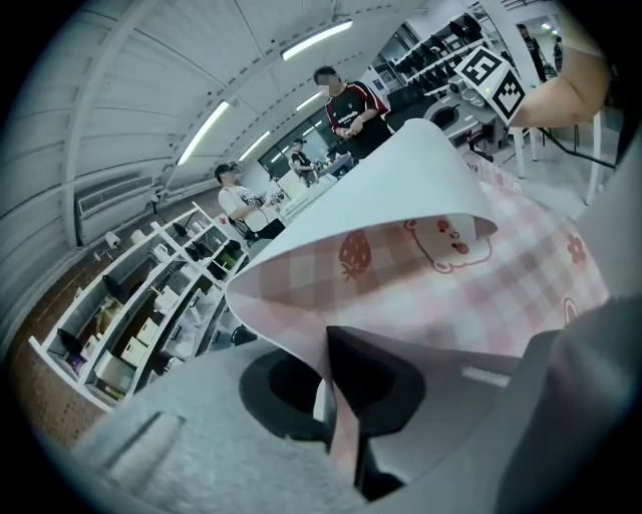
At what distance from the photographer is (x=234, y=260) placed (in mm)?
2635

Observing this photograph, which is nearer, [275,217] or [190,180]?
[275,217]

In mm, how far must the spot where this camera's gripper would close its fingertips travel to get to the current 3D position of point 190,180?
4722

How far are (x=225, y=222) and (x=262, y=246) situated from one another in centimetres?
196.0

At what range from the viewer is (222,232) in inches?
100.21

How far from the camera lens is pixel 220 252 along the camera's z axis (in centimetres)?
238.3

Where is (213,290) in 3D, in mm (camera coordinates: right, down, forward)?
(-1564, 550, 1846)

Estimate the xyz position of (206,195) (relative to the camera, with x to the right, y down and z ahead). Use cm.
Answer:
(-313.4, -153.3, 332.7)

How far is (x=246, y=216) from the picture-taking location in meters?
1.46

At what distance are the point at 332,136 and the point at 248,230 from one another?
5151 mm

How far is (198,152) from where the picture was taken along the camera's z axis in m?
2.26

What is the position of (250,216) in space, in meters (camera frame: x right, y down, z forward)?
(-0.764, -0.379, 1.481)

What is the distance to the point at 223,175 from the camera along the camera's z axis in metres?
1.35

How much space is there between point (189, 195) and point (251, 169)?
2.60 m

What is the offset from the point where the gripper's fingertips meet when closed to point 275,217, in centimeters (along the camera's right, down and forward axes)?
(-53.6, -44.2, 150.6)

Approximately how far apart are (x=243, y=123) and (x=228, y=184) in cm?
273.3

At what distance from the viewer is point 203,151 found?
2390mm

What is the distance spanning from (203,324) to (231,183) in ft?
5.53

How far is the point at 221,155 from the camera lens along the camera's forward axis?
3.18 metres

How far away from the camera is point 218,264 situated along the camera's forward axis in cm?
205.0

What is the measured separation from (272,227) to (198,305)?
4.484 feet
